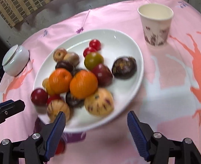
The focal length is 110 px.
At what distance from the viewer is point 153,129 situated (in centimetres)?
15.0

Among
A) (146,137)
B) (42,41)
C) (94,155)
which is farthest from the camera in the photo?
(42,41)

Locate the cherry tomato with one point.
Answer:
[59, 147]

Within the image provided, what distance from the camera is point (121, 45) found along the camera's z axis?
244 millimetres

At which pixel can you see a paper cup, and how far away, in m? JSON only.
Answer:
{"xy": [155, 23], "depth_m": 0.165}

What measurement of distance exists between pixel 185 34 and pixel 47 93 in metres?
0.356

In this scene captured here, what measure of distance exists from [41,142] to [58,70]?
0.489 feet

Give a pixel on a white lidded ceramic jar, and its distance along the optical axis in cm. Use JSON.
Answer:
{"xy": [15, 60], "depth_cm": 34.6}

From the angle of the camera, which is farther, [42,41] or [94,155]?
[42,41]

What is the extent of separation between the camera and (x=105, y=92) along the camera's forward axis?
174mm

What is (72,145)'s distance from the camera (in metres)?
0.180

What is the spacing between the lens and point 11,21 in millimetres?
740

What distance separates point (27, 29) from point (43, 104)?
3.732ft

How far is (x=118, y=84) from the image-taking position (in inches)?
8.24

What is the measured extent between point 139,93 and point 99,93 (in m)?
0.071

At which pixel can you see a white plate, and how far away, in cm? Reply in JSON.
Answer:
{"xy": [128, 46], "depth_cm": 22.9}

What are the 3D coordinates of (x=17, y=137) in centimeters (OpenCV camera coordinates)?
(-22.9, 15.3, 22.5)

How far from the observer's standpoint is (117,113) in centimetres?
15.2

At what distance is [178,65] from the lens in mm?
181

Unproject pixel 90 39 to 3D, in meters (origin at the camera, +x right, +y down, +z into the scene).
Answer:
(-0.025, -0.114, 0.290)

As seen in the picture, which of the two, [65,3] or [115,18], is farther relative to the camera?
[65,3]
